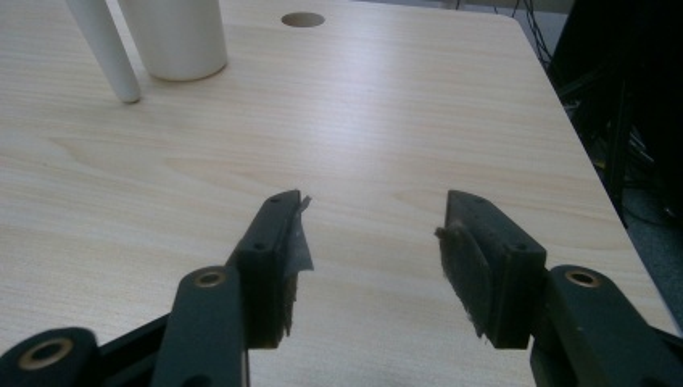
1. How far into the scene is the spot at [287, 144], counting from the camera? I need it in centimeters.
23.6 centimetres
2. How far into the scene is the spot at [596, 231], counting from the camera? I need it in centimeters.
19.1 centimetres
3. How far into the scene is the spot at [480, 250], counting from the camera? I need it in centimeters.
7.9 centimetres
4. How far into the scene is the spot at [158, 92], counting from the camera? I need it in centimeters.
27.9 centimetres
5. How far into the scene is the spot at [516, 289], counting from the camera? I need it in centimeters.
7.0 centimetres
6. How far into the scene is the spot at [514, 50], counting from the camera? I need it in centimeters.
35.4 centimetres
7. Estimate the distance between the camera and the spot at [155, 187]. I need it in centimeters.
20.5 centimetres
